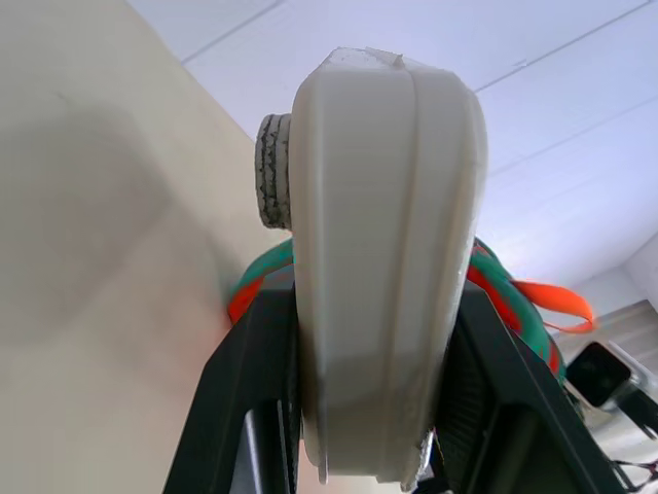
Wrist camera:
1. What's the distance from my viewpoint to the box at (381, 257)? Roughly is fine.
around 6 centimeters
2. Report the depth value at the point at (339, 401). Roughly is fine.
around 7 centimeters
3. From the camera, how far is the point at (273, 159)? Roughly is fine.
around 7 centimeters
